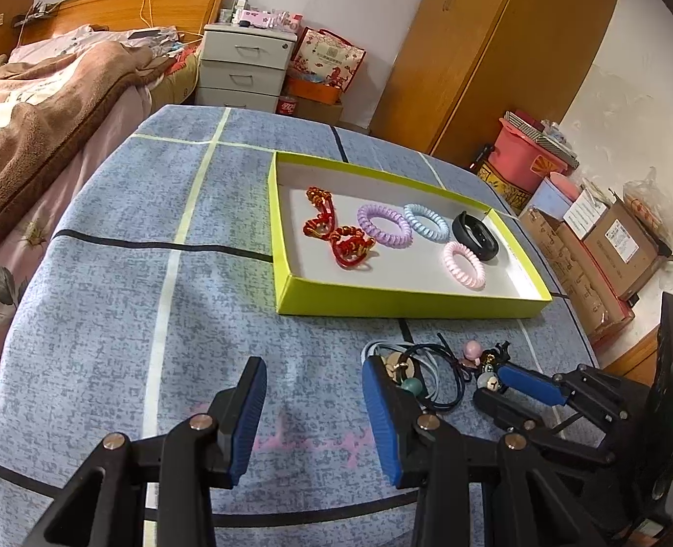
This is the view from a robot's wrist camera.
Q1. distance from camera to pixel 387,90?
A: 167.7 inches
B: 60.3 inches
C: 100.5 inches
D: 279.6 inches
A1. B

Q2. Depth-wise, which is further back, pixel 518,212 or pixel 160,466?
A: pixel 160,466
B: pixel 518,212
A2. B

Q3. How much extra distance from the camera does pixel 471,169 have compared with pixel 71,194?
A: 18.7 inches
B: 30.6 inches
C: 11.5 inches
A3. B

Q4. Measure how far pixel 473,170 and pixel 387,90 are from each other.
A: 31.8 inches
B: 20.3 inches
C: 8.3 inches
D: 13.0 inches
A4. A

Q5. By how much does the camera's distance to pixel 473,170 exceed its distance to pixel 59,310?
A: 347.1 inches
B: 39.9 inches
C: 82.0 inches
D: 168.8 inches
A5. B

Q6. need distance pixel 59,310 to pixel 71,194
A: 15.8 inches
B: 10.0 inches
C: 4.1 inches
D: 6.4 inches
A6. A

